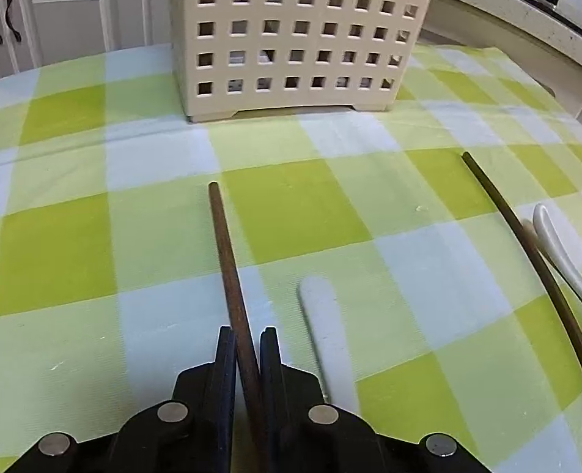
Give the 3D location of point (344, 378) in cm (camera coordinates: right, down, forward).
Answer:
(2.0, 5.0, 12.6)

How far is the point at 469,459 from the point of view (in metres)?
0.063

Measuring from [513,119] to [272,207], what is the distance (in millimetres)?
269

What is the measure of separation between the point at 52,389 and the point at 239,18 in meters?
0.180

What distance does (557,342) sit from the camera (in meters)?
0.152

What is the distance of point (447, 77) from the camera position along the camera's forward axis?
1.043ft

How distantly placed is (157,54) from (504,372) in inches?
12.00

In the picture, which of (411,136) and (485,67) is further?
(485,67)

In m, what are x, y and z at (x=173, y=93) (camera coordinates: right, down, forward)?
(-0.074, -0.093, 0.223)

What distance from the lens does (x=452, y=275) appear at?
0.166m

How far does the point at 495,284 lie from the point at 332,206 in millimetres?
91

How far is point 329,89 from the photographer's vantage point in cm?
21.7

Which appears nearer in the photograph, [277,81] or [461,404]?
[461,404]

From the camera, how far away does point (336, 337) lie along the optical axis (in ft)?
0.445

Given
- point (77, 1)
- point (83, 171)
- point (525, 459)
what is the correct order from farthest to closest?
point (77, 1) → point (83, 171) → point (525, 459)

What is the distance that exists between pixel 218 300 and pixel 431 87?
264mm

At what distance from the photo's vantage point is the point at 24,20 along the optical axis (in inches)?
21.26

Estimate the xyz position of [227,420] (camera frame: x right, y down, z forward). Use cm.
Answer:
(-1.4, 4.2, 7.7)

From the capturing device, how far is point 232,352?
10.5 centimetres

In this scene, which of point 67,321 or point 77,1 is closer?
point 67,321

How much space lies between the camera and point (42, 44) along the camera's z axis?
589mm

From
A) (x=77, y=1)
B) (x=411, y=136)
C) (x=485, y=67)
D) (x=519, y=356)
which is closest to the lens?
(x=519, y=356)

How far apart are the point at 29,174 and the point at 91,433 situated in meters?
0.139
